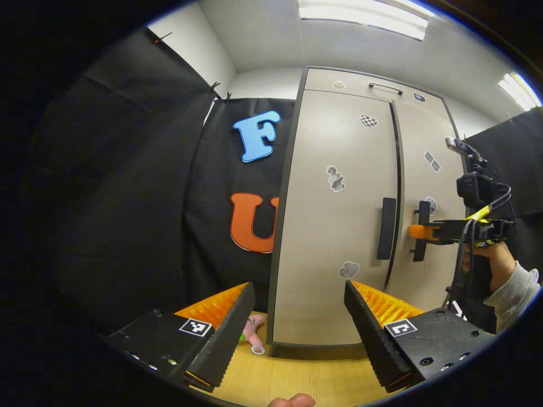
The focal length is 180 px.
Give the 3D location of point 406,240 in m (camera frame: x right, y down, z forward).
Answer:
(0.256, 0.082, 0.269)

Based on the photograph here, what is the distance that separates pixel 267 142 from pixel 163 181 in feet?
1.823

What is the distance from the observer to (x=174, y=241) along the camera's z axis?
0.673m

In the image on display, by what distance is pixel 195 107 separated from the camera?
72.1 cm

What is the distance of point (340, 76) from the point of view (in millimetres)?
387

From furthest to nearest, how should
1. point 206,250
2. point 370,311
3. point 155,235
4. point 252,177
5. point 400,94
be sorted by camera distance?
point 252,177
point 206,250
point 155,235
point 400,94
point 370,311

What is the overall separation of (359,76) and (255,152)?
2.064 ft

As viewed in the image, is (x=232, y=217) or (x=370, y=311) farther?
(x=232, y=217)

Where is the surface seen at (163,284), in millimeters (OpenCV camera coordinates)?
(-458, 359, 571)

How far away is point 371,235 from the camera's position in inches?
12.40

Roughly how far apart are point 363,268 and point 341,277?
0.050 m

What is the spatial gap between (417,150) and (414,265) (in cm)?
28.6

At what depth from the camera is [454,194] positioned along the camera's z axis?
0.828 ft

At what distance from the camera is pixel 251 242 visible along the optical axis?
0.811 metres

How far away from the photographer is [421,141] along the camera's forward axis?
11.24 inches

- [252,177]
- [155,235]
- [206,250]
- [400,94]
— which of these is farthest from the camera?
[252,177]

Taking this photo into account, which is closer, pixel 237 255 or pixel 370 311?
pixel 370 311

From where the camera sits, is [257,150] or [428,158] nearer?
[428,158]

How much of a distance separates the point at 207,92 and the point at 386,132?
2.980 feet

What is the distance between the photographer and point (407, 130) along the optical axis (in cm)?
29.6

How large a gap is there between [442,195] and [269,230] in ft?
2.265

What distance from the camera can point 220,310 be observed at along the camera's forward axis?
0.095 meters

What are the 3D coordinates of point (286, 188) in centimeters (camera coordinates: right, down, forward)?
(2.9, -3.4, 35.5)
